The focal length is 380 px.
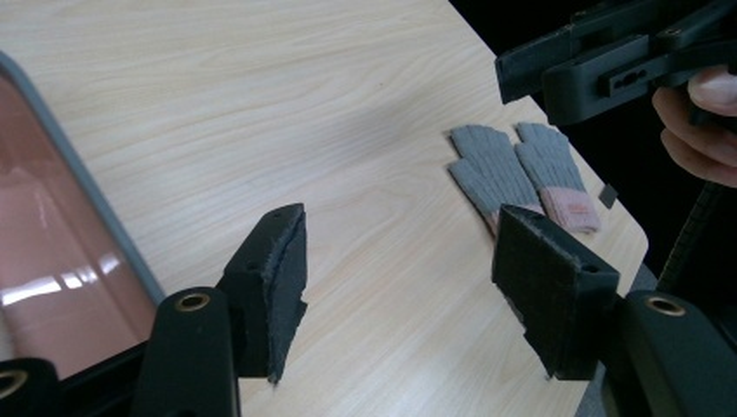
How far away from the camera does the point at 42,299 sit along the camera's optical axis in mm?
193

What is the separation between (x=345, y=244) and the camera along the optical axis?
0.293 metres

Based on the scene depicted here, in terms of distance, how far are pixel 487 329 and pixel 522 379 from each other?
0.157 feet

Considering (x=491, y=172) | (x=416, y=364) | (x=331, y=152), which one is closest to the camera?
(x=416, y=364)

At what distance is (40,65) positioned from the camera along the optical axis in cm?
25.0

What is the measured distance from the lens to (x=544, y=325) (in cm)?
7.7

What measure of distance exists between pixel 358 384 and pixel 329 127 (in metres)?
0.212

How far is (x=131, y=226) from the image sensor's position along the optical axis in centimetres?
23.1

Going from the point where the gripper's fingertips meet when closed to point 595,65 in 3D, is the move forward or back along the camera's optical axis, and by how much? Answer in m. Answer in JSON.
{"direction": "forward", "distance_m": 0.031}

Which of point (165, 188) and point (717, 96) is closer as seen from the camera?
point (717, 96)

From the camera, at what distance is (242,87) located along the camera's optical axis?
0.316 metres

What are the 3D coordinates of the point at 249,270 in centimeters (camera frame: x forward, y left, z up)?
(7.1, 2.2, -1.1)

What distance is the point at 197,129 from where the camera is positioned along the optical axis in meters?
0.280

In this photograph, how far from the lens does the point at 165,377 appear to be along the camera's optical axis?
5.0 centimetres

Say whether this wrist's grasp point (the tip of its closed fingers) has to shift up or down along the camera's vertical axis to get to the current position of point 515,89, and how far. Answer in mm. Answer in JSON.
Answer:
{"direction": "up", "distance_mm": 68}

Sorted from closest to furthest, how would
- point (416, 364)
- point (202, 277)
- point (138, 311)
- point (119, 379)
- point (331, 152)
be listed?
point (119, 379) → point (138, 311) → point (202, 277) → point (416, 364) → point (331, 152)

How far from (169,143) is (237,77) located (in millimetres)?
89

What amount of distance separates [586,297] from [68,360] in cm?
23.2

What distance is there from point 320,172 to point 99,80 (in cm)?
16.9

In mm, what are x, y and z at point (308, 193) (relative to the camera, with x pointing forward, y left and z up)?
(299, 47, 12)

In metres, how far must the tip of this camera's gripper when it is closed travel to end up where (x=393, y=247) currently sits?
0.200

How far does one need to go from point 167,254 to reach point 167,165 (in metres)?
0.064

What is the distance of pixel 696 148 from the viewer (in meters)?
0.196

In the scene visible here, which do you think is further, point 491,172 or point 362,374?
point 491,172

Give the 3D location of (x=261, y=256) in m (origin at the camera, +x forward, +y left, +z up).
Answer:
(0.075, 0.021, -0.009)

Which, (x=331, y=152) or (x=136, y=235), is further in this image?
(x=331, y=152)

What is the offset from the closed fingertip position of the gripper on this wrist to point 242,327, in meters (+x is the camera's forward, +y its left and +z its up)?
(-0.042, 0.033, -0.015)
